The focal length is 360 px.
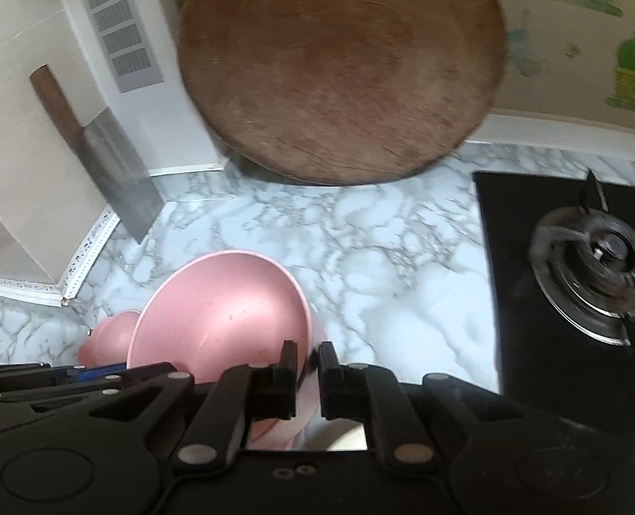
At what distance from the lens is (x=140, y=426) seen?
6.1 cm

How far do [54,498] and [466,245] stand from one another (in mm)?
449

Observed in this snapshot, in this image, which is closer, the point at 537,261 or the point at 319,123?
the point at 537,261

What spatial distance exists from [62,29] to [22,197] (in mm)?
235

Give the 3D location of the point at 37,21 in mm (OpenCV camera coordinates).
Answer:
(-347, -300, 283)

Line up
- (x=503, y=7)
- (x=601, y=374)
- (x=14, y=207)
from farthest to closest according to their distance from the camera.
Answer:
(x=503, y=7)
(x=14, y=207)
(x=601, y=374)

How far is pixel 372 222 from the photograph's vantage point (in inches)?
18.52

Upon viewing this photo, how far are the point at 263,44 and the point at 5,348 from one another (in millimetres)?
599

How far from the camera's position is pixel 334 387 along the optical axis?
9.9 cm

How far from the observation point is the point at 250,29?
0.341 metres

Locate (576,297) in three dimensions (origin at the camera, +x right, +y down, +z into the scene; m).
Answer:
(0.286, 0.043, 0.332)

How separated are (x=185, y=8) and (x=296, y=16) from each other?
123mm

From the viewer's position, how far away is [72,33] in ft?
1.140

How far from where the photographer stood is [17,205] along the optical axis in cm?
31.7

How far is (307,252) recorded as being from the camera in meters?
0.455

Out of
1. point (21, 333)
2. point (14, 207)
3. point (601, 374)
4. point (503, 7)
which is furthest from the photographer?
point (21, 333)

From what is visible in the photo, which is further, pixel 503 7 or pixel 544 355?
pixel 503 7

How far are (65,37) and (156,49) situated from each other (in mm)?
142

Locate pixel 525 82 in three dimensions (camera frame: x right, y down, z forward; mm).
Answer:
(326, -273, 459)

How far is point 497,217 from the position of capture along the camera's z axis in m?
0.438

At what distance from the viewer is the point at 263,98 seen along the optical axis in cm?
41.4

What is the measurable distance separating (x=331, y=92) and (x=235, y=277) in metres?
0.294

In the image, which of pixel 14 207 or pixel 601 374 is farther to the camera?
pixel 14 207
